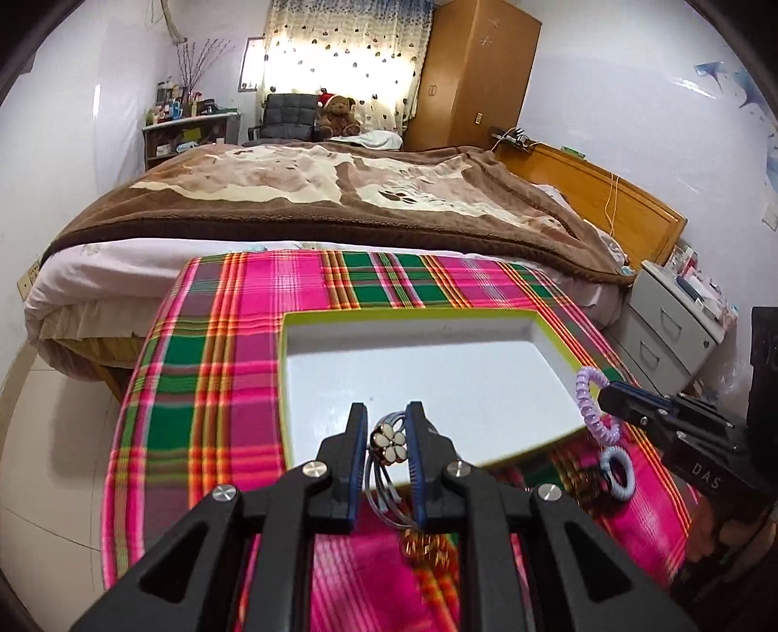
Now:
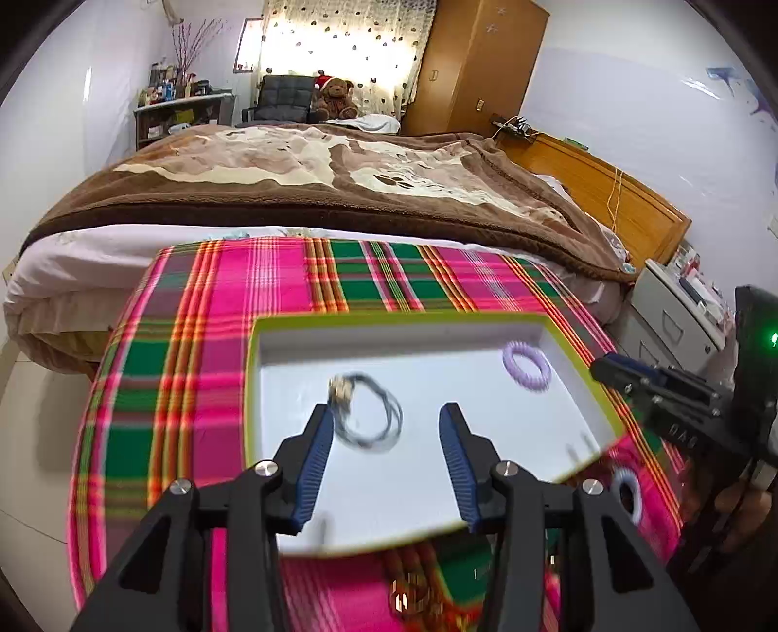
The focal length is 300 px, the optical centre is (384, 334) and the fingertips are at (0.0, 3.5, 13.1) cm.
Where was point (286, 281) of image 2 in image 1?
[306, 287]
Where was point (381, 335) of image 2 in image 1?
[392, 328]
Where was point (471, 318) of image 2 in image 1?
[468, 314]
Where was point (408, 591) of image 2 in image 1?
[417, 538]
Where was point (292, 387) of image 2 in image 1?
[317, 372]
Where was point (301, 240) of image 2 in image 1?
[316, 253]
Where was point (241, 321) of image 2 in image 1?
[269, 320]
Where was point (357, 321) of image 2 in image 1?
[371, 316]
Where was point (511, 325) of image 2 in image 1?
[503, 319]
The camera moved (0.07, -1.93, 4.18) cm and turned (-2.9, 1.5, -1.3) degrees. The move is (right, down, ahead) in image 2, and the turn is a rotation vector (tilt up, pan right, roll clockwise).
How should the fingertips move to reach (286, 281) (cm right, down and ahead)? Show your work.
Match in image 1: (306, 287)
Lens distortion: too large to triangulate
Depth by eye ≈ 27.8 cm
Right of the camera ≈ -9.6 cm
Down from the camera ≈ -5.1 cm
Offset = (right, down, depth) − fingertips = (-9.6, -5.1, 27.8) − (0.0, 3.5, 13.1) = (-9.6, -8.6, 14.7) cm
Would closing now pinch that exact spot? no
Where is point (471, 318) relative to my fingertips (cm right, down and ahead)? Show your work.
Match in image 1: (468, 314)
Lens distortion: small
Corrected for the turn = (468, 314) rotated by (2.9, -1.5, 1.3) degrees = (461, 301)
Disparity in y = 301 − 318 = -17 px
Pixels from centre = 301 − 334 = -33 px
Depth = (focal length × move down − pixels from centre × move ahead) / disparity = (300 × (-1.93) − (-33) × 4.18) / (-17) = (-579 − (-137.94)) / (-17) = -441.06 / (-17) = 25.9 cm
Right of the camera ≈ 7.7 cm
Down from the camera ≈ -1.4 cm
Offset = (right, down, depth) − fingertips = (7.7, -1.4, 25.9) − (0.0, 3.5, 13.1) = (7.7, -4.9, 12.8) cm
Would closing now pinch that exact spot? no
